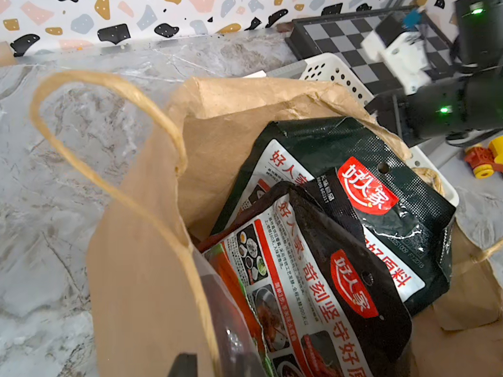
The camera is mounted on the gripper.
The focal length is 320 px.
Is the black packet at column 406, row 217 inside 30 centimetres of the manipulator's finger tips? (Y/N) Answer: Y
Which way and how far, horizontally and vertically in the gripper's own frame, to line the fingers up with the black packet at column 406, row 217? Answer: 14.1 centimetres right and 4.2 centimetres down
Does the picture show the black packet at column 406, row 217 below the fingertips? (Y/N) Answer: N
